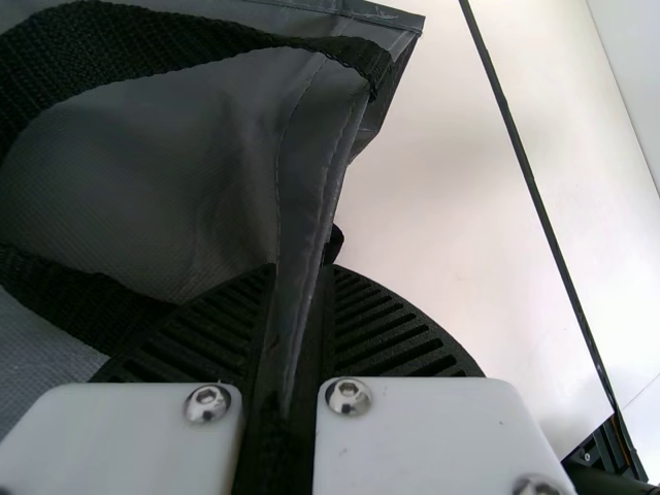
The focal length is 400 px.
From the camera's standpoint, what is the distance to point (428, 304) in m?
0.387

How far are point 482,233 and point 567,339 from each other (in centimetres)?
17.5

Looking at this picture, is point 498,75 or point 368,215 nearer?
point 368,215

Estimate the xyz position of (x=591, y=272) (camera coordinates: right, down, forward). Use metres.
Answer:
(0.343, 0.042, 0.523)

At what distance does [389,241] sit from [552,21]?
0.480 meters

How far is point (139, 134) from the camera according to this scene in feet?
0.760

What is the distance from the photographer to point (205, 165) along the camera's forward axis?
0.812ft

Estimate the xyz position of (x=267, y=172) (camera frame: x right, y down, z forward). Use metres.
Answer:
(-0.040, -0.044, 0.257)

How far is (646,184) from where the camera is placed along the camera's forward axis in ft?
2.088

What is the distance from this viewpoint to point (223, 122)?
0.251 metres

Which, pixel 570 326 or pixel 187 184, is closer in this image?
pixel 187 184

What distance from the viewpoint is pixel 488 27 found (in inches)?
20.48

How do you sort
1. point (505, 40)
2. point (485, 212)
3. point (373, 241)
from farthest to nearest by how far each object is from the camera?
point (505, 40), point (485, 212), point (373, 241)

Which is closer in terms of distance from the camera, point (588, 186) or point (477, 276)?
point (477, 276)

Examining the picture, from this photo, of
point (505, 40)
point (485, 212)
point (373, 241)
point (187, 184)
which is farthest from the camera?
point (505, 40)

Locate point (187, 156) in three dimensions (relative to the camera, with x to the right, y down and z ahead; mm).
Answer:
(-86, -51, 243)

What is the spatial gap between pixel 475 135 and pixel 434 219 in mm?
130

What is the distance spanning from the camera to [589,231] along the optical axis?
1.769 feet

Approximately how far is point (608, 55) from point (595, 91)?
94 millimetres

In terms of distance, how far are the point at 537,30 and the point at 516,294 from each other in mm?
394

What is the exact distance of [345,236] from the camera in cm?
36.1

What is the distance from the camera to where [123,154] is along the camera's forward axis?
0.229 meters

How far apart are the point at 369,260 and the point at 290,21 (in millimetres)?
203
